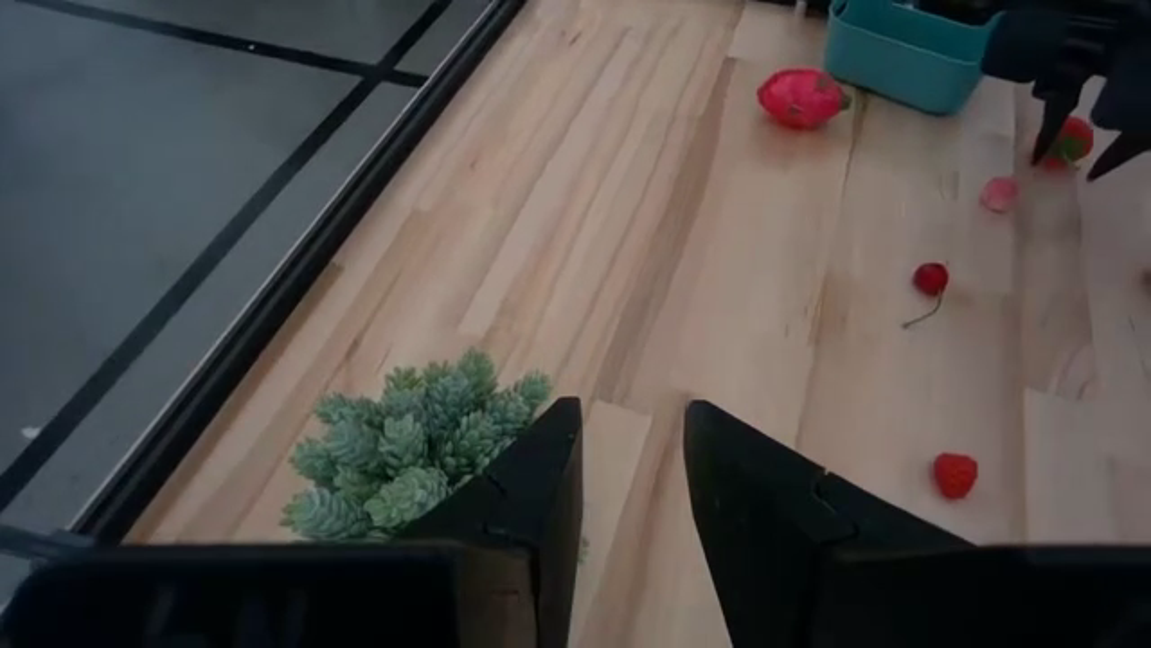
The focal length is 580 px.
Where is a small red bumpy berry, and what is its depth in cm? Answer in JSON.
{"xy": [954, 468], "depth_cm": 35.3}
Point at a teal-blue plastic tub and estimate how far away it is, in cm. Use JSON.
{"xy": [901, 53], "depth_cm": 50.7}
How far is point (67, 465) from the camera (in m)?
1.30
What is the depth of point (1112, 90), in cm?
36.9
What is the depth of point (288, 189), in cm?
178.5
